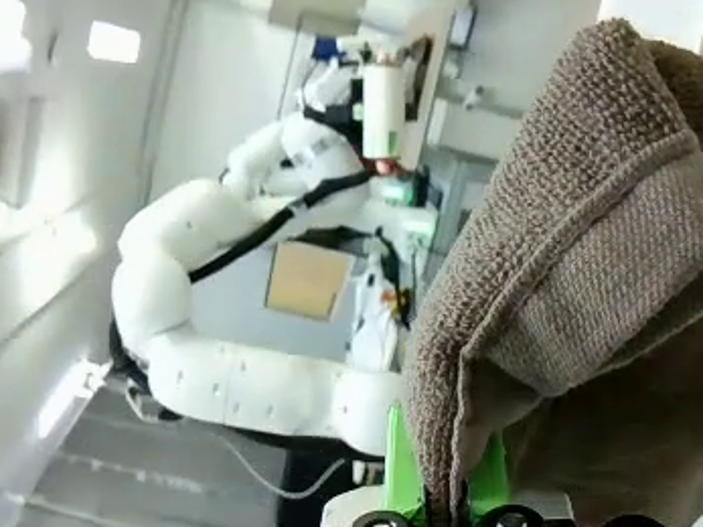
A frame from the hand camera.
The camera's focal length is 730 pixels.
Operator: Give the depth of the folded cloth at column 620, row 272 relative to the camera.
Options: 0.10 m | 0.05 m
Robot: 0.10 m
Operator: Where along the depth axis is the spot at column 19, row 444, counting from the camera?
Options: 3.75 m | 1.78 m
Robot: 3.75 m
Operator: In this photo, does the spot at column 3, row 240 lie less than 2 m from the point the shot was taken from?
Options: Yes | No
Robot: No
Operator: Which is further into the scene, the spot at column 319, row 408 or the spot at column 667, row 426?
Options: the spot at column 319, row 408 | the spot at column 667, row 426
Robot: the spot at column 319, row 408
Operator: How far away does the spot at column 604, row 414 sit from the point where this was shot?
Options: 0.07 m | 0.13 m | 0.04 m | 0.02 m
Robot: 0.13 m
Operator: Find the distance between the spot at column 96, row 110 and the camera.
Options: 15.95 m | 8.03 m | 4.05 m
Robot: 4.05 m
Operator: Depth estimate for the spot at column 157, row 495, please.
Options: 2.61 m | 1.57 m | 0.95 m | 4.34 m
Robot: 4.34 m
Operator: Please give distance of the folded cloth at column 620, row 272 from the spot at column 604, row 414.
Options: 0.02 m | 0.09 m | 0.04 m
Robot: 0.04 m
